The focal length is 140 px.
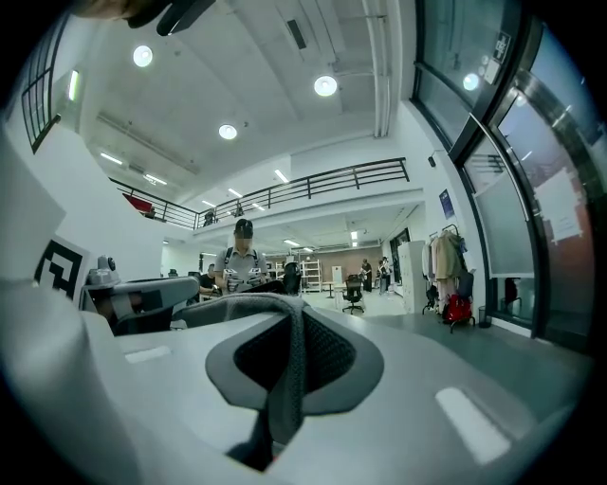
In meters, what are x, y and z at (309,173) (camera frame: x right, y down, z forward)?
(0.242, -1.833, 3.832)

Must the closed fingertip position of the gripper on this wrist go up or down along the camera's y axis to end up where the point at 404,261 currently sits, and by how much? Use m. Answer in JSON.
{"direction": "down", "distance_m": 0.537}

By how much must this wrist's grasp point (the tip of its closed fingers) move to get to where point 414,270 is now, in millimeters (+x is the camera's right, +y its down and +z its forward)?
(2537, 659, 2543)

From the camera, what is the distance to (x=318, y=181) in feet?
11.869

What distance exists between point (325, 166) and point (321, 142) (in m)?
0.816

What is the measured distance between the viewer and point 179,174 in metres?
5.106

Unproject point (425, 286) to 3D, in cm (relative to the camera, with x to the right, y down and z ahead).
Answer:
(271.1, 105.2, 245.4)

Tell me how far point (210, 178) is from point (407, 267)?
795.0 centimetres

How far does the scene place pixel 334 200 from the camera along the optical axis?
10.133 feet

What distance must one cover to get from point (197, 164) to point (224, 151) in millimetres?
1531

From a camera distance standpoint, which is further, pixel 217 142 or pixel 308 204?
pixel 217 142

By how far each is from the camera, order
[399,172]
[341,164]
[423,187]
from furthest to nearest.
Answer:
[341,164]
[399,172]
[423,187]

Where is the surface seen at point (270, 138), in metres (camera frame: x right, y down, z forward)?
(-1.042, -3.440, 4.284)

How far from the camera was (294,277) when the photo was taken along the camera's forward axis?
1.882 meters

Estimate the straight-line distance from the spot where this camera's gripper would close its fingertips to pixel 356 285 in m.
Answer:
4.212

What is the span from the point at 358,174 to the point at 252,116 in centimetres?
364.0

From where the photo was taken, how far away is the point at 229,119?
3416 millimetres

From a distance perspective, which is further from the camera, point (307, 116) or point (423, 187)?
point (307, 116)

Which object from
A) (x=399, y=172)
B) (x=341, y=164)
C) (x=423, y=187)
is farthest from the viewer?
(x=341, y=164)

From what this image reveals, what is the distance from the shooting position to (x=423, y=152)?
1974 mm

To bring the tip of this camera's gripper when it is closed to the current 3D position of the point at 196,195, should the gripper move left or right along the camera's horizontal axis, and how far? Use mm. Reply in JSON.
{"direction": "left", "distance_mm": 5246}

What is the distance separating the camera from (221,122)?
344.1 cm

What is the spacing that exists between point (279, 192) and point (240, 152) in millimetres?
2475

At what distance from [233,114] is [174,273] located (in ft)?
19.670

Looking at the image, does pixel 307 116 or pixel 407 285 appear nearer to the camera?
pixel 407 285

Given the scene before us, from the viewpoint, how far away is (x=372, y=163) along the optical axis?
3.094 meters

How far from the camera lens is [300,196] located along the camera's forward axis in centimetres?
374.6
